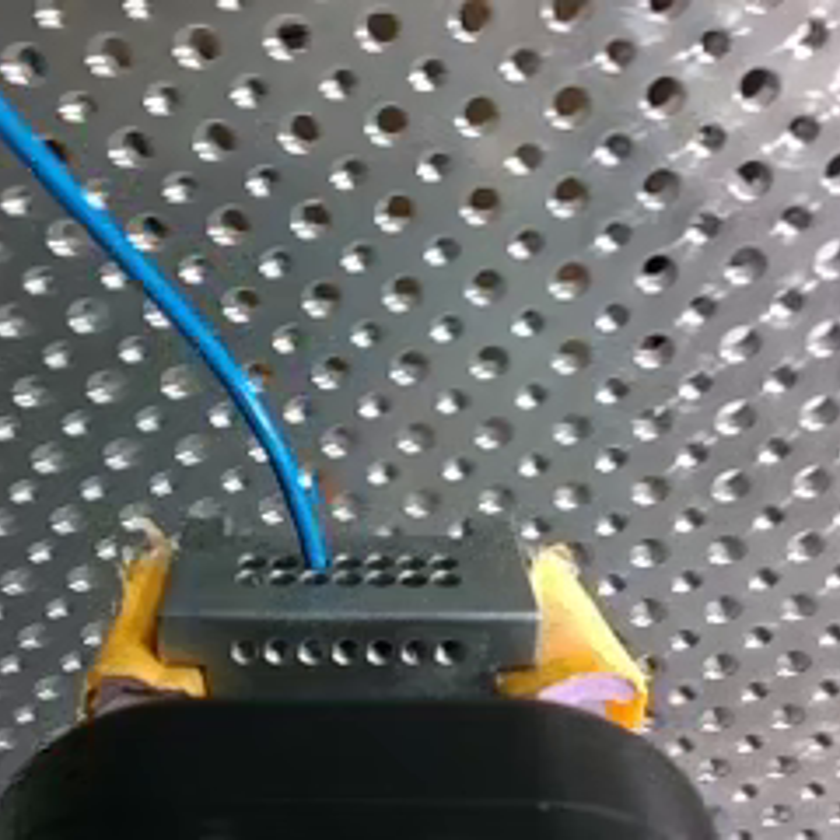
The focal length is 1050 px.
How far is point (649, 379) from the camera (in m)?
0.264
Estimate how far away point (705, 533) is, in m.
0.284
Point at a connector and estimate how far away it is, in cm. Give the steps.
Position in the image: (348, 607)
Edges: (159, 610), (537, 610)
Size in the image = 537 − 159 = 378 px
True size ≈ 4.3 cm
Distance from the camera = focal length × true size ÷ size in the image = 1050 × 4.3 ÷ 378 = 11.9 cm
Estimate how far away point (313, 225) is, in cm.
25.6
